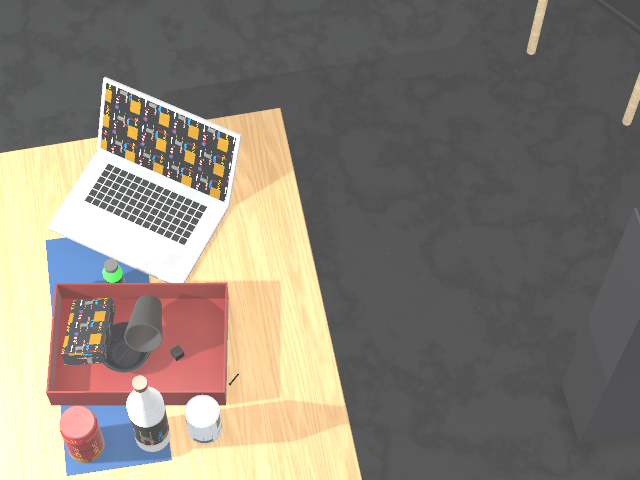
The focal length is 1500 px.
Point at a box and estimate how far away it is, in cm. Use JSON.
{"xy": [88, 331], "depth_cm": 323.3}
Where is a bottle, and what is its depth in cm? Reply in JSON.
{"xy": [148, 416], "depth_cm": 303.4}
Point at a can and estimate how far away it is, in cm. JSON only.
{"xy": [203, 419], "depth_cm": 312.6}
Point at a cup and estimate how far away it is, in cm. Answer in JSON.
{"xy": [145, 325], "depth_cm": 329.4}
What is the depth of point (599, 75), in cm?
467.4
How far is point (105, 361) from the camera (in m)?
3.203
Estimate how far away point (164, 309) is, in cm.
335.8
